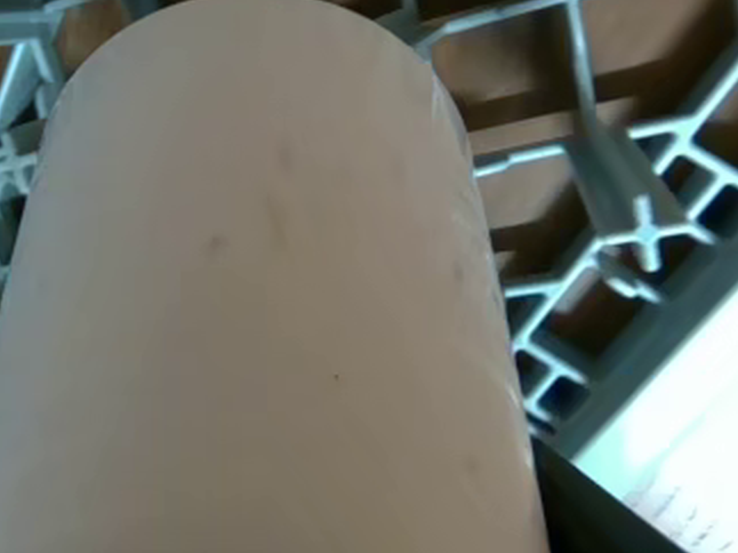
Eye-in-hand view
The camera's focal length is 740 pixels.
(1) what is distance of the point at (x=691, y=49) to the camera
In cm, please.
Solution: 18.9
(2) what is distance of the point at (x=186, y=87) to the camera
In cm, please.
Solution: 8.4
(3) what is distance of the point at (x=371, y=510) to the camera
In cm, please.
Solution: 6.5
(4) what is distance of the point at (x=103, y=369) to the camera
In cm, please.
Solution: 6.8
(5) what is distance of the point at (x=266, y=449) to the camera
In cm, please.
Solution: 6.4
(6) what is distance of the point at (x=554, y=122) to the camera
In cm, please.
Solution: 20.1
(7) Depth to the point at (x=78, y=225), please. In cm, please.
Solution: 7.9
